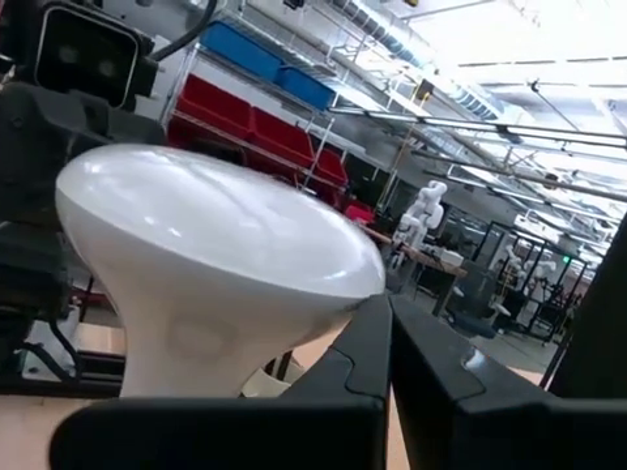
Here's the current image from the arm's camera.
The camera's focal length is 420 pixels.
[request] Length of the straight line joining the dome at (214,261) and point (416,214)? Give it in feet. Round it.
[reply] 11
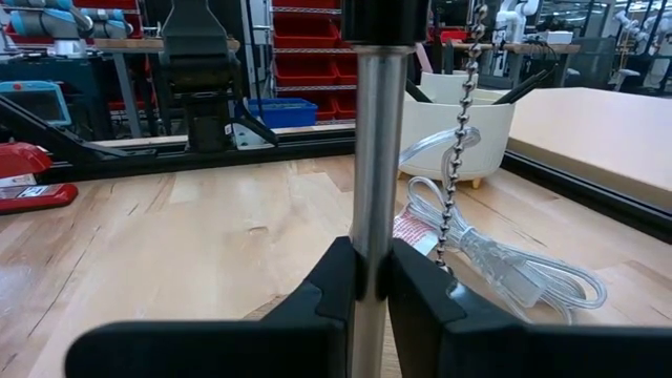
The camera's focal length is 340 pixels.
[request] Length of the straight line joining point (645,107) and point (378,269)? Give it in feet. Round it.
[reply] 3
